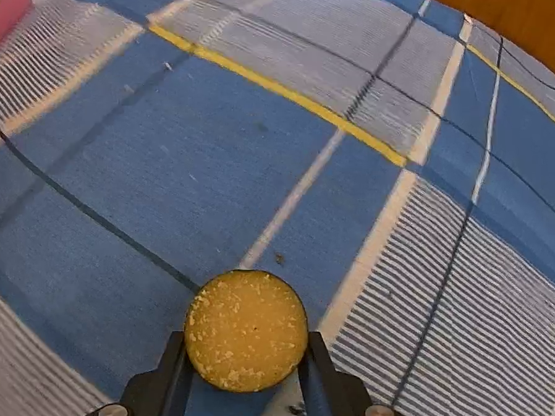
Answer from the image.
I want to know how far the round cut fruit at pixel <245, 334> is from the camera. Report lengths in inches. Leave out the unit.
4.1
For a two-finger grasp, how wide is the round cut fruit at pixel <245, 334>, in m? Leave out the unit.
0.036
